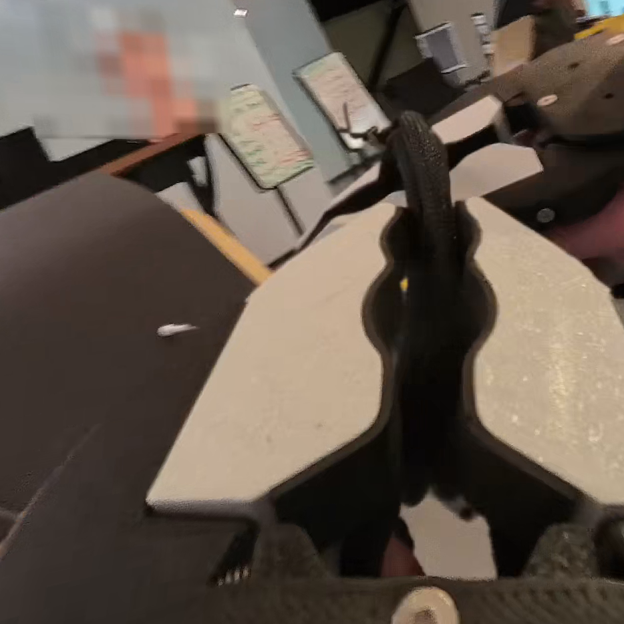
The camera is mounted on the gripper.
Say the depth of the surface at (387, 483). In m, please.
0.079
What's the depth to the surface at (545, 19) in m?
2.839
In this picture, how far from the camera is the surface at (542, 513) in m?
0.064
Can you tell how far the surface at (565, 327) is from the camera in m?
0.081
